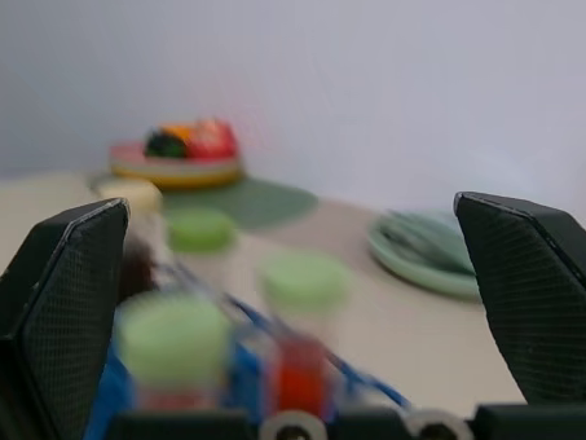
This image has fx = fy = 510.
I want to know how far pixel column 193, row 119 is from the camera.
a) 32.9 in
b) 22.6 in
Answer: a)
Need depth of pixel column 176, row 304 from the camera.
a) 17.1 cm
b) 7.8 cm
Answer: a)
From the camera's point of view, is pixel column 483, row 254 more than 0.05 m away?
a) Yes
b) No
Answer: a)
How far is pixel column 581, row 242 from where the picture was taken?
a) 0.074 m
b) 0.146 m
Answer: a)
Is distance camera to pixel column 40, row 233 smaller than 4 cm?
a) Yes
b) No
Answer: b)
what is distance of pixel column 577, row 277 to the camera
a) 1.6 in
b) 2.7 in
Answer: b)
